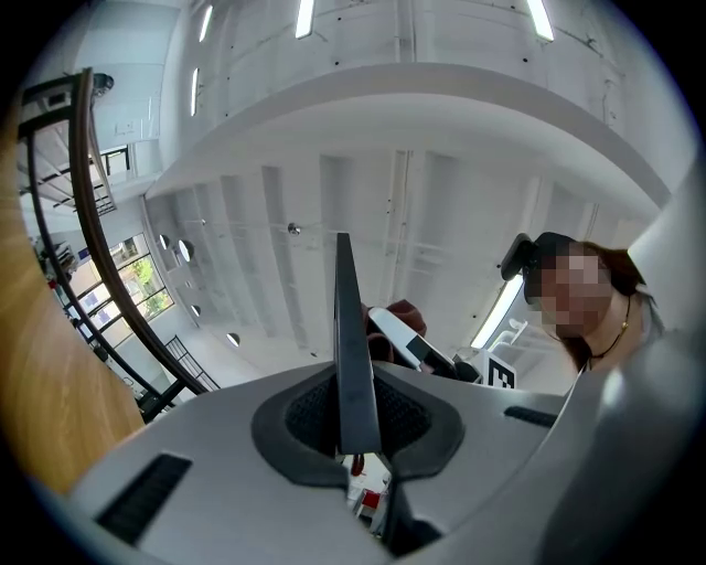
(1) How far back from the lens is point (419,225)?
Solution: 226.6cm
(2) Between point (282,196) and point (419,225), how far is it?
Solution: 268.6cm
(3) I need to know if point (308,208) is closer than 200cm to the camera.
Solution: nope
